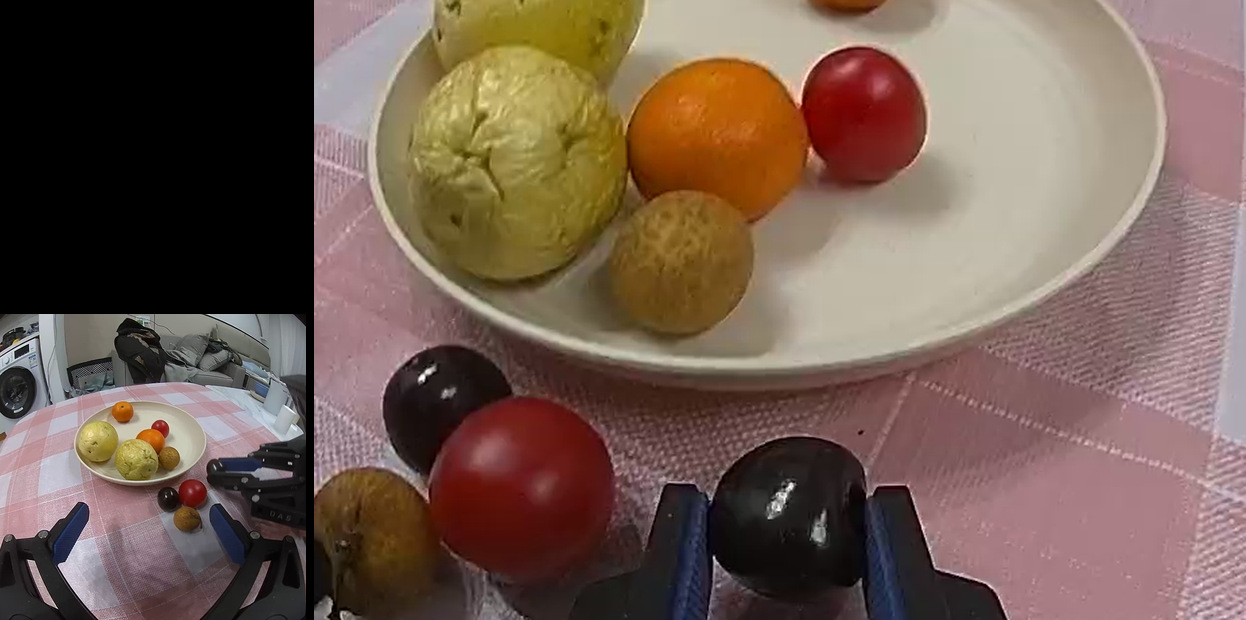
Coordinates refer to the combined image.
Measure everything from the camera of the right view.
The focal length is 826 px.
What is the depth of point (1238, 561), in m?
0.132
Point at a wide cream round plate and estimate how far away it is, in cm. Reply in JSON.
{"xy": [1092, 190], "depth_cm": 17.9}
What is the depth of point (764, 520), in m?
0.113
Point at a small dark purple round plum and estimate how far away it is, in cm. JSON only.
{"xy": [787, 518], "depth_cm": 11.3}
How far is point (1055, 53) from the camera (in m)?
0.219
